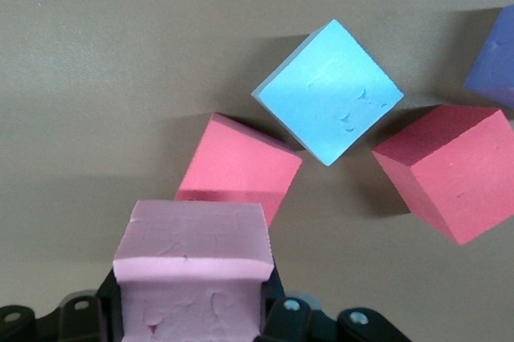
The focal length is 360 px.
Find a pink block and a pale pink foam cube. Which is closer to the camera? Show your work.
Pink block: pixel (449, 163), depth ≈ 21.2 cm
Pale pink foam cube: pixel (193, 261), depth ≈ 12.7 cm
Compare the depths: 12.7 < 21.2
Closer to the camera: pale pink foam cube
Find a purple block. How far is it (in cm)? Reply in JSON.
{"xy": [490, 79], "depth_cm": 23.7}
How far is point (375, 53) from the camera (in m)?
0.259
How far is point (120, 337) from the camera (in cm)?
13.4
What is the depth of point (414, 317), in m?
0.294
